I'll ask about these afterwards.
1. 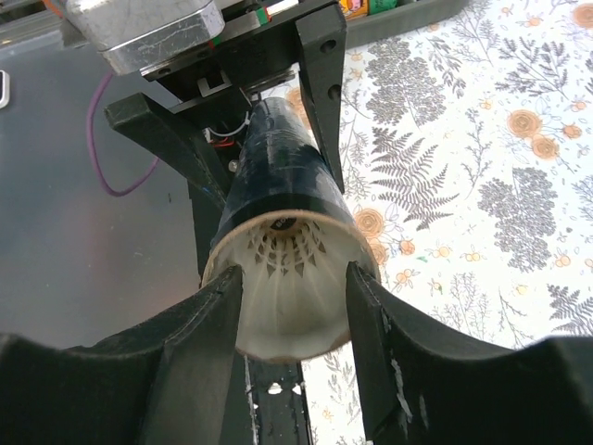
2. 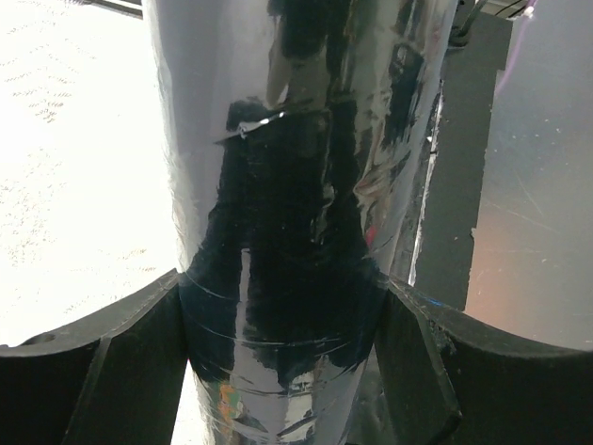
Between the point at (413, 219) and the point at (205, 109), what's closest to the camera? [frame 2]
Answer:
the point at (205, 109)
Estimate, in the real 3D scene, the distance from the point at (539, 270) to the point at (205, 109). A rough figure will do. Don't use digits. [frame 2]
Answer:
fifteen inches
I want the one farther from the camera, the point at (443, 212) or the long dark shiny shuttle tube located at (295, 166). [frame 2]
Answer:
the point at (443, 212)
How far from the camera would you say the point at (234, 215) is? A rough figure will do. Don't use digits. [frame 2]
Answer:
three inches
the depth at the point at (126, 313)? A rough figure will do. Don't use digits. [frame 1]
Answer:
twenty inches
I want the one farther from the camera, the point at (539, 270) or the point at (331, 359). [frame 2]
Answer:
the point at (539, 270)
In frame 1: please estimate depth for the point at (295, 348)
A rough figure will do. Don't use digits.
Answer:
six inches
